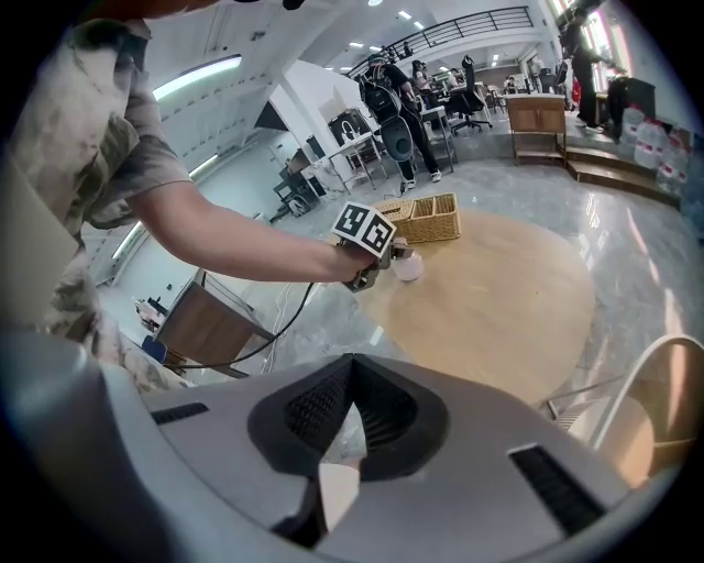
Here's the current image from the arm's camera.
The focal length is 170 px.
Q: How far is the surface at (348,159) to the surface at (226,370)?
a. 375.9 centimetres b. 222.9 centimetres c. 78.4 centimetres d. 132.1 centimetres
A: a.
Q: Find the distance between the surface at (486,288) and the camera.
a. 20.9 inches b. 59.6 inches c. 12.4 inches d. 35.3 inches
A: c.
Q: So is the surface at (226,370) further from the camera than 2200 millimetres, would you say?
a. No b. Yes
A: a.
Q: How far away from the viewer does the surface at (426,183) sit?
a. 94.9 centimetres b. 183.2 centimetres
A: b.
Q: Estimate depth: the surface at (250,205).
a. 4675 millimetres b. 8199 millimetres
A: a.
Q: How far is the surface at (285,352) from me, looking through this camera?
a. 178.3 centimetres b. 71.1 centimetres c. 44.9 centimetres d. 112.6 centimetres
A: d.
